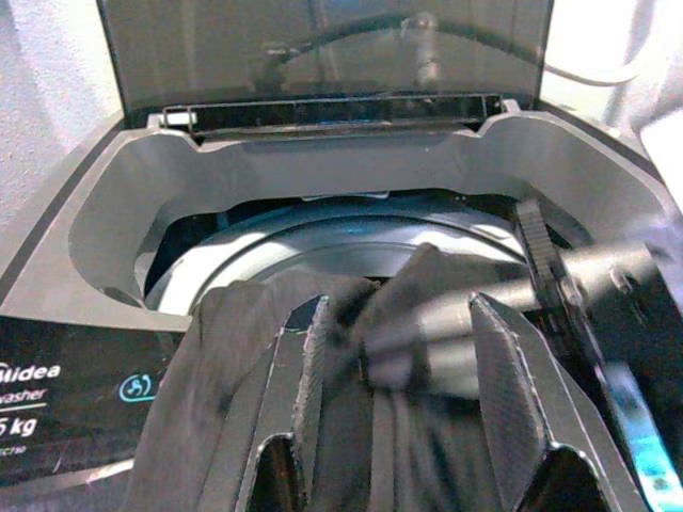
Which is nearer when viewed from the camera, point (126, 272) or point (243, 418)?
point (243, 418)

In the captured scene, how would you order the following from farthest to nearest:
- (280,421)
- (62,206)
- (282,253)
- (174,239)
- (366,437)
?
(282,253), (174,239), (62,206), (366,437), (280,421)

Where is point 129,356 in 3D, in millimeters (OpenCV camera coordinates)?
(-91, 42, 180)

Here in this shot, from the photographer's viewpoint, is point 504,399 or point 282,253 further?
point 282,253

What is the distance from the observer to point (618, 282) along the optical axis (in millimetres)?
127

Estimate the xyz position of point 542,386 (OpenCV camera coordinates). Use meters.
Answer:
(0.033, 0.022, 0.074)

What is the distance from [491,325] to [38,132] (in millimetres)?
630

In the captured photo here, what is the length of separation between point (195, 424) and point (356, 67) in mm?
372

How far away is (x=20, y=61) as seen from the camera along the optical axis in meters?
0.514

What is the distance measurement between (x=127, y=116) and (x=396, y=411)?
37.3 centimetres

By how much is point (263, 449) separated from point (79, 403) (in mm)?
138

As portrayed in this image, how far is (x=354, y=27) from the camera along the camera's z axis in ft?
1.332

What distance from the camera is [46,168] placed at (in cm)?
54.4

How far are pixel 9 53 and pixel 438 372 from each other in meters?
0.610

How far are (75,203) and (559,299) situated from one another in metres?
0.284

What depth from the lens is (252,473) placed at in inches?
2.46

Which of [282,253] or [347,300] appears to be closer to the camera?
[347,300]

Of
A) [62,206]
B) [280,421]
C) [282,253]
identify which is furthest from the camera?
[282,253]

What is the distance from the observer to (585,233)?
1.167 feet

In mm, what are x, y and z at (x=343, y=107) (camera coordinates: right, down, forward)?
(-3, -146, 419)

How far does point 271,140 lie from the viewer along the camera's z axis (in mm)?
413

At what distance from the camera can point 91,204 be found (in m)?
0.286

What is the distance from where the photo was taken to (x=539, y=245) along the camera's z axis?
144mm
